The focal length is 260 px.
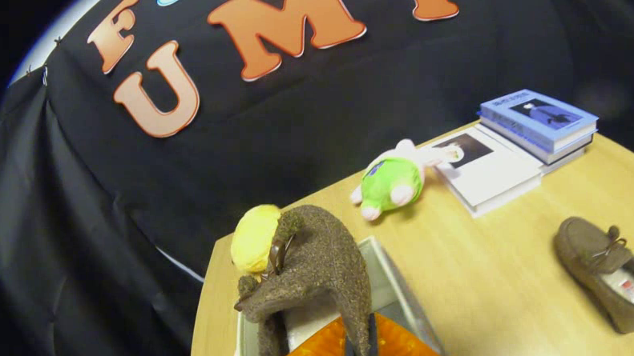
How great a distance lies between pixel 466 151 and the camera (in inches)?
20.35

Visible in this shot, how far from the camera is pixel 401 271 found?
1.260 feet

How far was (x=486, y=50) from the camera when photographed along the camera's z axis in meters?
0.610

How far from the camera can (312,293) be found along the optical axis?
0.132 meters

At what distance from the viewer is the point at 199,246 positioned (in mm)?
955

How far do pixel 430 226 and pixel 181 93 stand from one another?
75.4cm

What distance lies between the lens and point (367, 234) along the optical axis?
1.652 feet

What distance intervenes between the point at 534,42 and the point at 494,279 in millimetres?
901

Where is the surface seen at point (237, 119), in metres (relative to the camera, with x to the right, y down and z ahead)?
(-0.231, -0.194, 0.717)

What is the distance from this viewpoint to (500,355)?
0.183 meters

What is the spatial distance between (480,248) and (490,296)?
0.099 metres

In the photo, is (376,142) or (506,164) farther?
(376,142)

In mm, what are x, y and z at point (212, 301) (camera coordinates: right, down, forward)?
(-280, 339, 556)

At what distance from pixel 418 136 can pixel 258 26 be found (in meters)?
0.606

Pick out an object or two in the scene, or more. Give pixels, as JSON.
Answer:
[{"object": "brown shoe", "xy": [631, 310]}, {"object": "open storage box", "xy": [395, 285]}]

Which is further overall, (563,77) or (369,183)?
(563,77)

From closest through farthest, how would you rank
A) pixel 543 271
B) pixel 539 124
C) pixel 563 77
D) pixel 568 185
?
pixel 543 271 < pixel 568 185 < pixel 539 124 < pixel 563 77

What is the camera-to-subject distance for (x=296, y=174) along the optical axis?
2.675 feet
